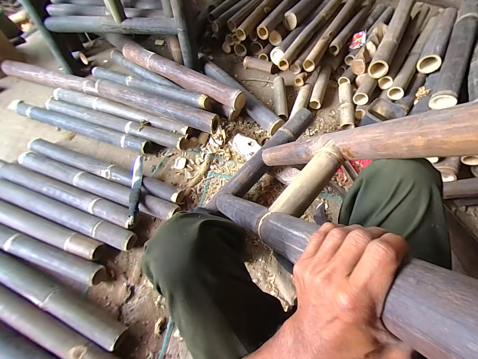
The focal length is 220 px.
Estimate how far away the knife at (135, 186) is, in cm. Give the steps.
Opposite edges: (140, 155), (131, 225)
True size parallel to the image plane ≈ 25.2 cm
Size in the image = √((140 - 131)² + (225 - 155)²) = 71 px
Depth = focal length × true size / size in the image = 220 × 25.2 / 71 = 78.1 cm
